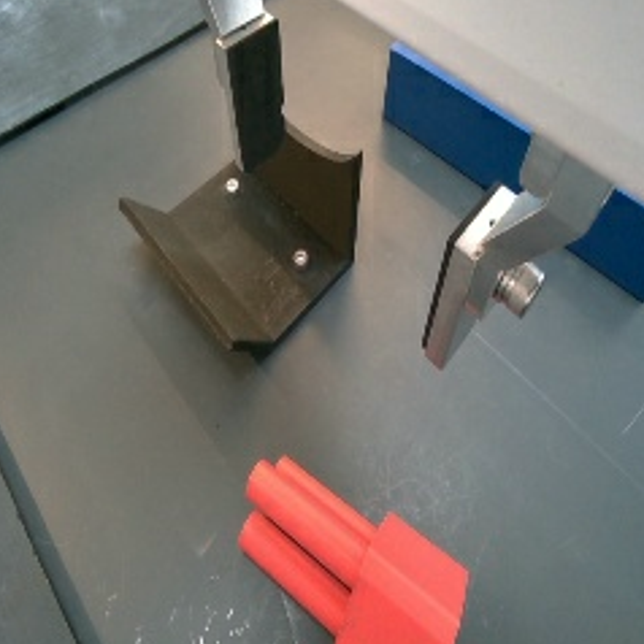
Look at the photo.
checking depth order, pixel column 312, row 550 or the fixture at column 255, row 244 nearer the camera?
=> pixel column 312, row 550
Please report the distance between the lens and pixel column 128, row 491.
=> approximately 0.233 m
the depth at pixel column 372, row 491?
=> approximately 0.235 m
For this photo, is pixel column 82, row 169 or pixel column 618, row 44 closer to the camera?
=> pixel column 618, row 44
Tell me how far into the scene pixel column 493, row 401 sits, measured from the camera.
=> approximately 0.257 m
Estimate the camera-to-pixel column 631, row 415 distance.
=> approximately 0.254 m
